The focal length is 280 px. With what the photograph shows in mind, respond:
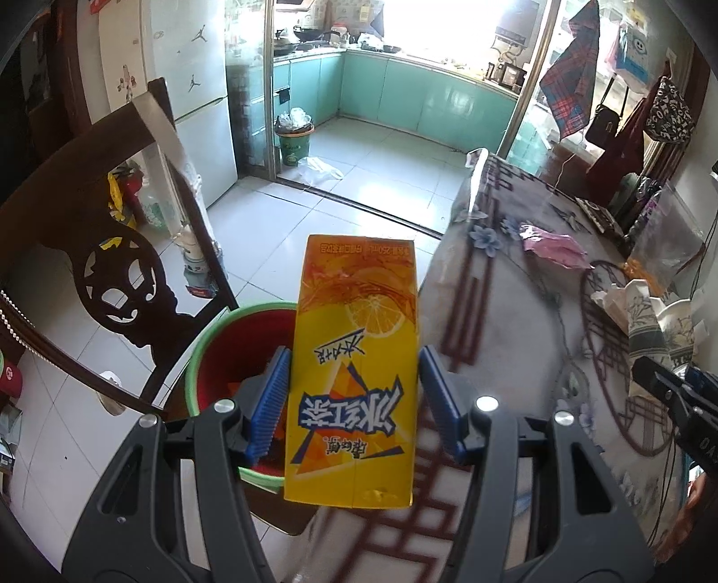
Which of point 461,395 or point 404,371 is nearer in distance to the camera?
point 461,395

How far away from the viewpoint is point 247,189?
1.600 meters

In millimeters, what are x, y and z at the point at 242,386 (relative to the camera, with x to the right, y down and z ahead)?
(-42, 38, 89)

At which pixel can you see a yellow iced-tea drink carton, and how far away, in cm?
(355, 359), 11.5 cm

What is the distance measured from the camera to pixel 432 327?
0.293m

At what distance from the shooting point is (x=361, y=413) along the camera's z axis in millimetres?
105

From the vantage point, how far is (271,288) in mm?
1186

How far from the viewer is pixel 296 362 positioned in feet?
0.375

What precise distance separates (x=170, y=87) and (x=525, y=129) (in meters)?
1.575

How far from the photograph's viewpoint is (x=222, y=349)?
34.8 centimetres

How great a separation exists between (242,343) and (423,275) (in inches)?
41.93

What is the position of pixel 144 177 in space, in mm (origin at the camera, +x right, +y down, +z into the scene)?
(-1158, -565, 1095)

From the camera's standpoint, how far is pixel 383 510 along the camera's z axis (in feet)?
0.567

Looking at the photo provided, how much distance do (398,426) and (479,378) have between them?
0.639 ft

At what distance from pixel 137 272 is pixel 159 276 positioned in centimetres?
5.0

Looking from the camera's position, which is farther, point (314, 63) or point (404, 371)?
point (314, 63)

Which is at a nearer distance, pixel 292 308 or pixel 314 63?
pixel 292 308

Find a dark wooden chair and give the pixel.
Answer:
[117, 251]

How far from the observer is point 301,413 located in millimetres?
104
